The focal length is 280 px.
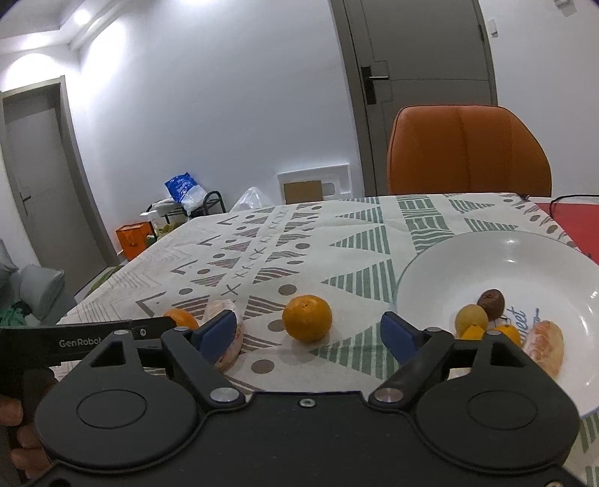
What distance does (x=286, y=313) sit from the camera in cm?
22.1

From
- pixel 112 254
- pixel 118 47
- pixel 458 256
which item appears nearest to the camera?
pixel 458 256

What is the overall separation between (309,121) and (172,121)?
1.038m

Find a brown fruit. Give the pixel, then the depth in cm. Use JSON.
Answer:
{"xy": [491, 298], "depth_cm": 17.9}

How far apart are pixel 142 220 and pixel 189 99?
111.4cm

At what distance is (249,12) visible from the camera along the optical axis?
4.147 ft

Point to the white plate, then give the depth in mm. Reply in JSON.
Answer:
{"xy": [449, 262], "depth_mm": 230}

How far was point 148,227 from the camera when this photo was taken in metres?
2.112

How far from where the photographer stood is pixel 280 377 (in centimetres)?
19.2

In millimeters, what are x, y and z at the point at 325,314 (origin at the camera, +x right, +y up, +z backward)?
(14, -53, -214)

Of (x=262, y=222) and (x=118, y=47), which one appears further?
(x=118, y=47)

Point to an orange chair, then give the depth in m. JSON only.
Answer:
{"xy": [468, 150], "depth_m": 0.630}

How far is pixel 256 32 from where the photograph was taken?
1333mm

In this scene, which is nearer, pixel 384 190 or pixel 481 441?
pixel 481 441

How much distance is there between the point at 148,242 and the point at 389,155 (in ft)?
7.029

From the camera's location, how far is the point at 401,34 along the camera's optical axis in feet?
3.855

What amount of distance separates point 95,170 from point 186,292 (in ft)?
8.793

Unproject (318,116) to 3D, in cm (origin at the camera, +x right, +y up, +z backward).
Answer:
(6.5, 77.4, -153.7)

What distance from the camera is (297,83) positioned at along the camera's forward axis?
1.465 meters

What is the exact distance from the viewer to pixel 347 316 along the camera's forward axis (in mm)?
235

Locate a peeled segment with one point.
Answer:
[545, 347]
